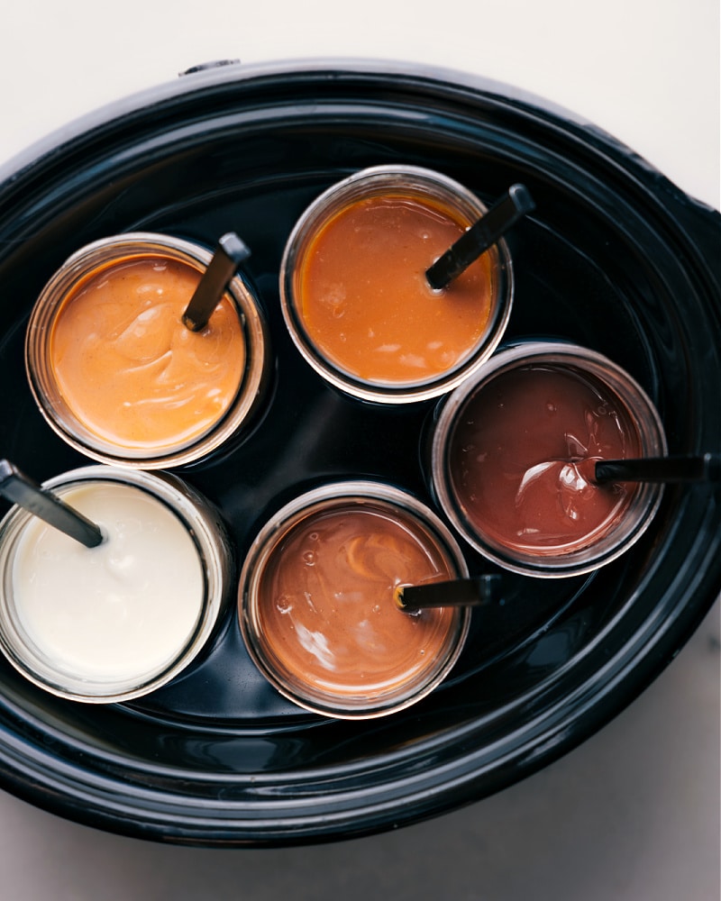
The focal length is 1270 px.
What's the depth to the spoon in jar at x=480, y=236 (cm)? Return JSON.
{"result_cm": 39.8}
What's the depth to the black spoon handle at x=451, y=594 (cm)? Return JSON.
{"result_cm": 40.2}
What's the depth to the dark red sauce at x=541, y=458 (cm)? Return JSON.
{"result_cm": 43.9}
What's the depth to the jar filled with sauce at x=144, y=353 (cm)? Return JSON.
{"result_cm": 43.4}
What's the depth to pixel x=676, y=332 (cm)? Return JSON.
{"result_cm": 44.2}
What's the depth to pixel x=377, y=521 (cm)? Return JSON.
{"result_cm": 44.9}
